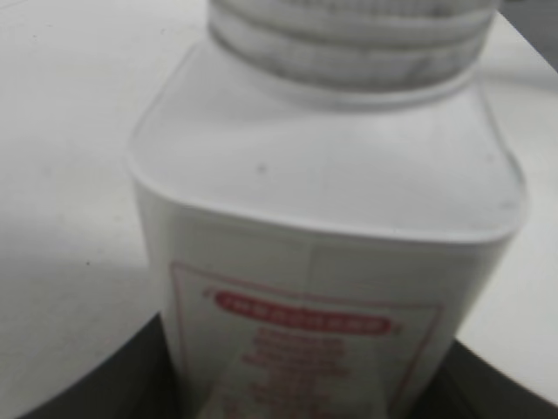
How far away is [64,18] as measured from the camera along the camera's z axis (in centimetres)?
28.9

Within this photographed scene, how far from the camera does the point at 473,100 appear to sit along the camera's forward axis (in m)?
0.278

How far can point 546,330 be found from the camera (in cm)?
15.5

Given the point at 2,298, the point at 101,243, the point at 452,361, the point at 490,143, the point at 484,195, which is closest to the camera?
the point at 452,361

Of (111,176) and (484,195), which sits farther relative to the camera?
(484,195)

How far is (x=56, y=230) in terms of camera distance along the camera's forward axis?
0.158 metres

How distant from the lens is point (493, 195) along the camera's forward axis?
209 mm

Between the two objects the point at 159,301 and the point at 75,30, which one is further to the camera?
the point at 75,30

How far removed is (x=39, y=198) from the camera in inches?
6.64

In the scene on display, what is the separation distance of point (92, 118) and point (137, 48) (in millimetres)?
81

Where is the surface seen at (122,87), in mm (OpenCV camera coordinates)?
(-86, -59, 236)

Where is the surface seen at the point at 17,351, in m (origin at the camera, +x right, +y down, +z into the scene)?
(-0.075, 0.045, 0.124)

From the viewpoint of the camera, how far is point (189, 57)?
27.1 centimetres

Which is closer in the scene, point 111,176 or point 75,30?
point 111,176

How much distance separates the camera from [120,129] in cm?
20.8

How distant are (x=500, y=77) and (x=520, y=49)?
68 millimetres

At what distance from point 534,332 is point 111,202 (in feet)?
0.542

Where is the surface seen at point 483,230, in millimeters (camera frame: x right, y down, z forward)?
(88, 15, 185)

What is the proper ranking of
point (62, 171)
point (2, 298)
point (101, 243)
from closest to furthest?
point (2, 298)
point (101, 243)
point (62, 171)

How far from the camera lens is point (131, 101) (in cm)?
22.7

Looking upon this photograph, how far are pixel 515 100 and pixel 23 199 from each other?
28.8 centimetres

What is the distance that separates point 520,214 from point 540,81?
165 mm

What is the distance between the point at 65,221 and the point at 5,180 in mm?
36
